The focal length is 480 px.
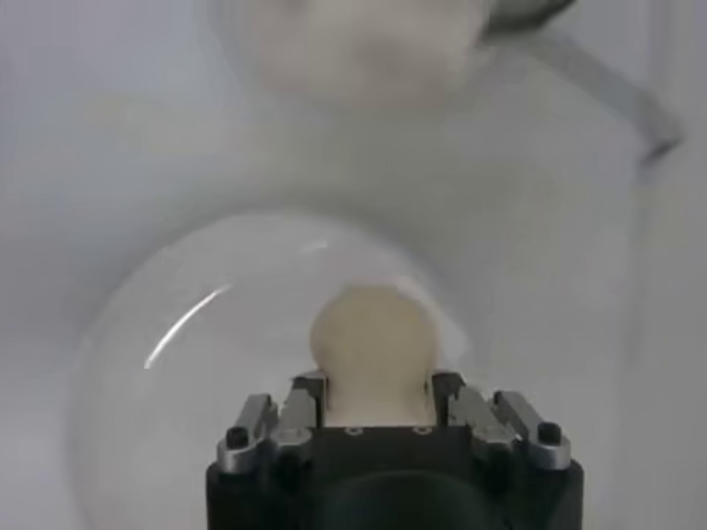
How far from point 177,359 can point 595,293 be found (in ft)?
1.265

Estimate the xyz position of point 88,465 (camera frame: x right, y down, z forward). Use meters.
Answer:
(-0.190, 0.144, 0.338)

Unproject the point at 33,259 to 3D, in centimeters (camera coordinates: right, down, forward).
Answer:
(-22.9, -0.4, 34.1)

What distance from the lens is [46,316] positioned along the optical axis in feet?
1.118

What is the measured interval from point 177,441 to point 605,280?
41.3 centimetres

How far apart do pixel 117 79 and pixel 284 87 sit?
126 millimetres

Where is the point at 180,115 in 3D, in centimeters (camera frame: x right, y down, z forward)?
(-13.4, -11.6, 37.2)

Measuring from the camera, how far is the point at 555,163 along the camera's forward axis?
1.504 feet

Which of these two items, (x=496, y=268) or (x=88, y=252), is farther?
(x=496, y=268)

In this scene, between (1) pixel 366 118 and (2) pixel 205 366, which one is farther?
(1) pixel 366 118

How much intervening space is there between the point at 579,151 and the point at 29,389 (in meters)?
0.510

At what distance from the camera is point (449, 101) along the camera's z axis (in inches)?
17.05

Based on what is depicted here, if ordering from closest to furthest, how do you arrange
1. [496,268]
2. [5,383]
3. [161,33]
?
[5,383] < [161,33] < [496,268]

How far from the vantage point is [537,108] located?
45.7 centimetres

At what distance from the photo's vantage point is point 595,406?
458mm

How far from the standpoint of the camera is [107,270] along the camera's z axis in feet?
1.157

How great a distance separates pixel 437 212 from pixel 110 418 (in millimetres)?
306

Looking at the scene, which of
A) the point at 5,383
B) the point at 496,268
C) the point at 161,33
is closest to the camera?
the point at 5,383

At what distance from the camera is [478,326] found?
42.9cm

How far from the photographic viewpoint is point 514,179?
0.446 meters

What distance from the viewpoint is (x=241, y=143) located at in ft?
1.257

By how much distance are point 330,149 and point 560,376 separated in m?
0.300

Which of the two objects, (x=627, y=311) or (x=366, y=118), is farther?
(x=627, y=311)
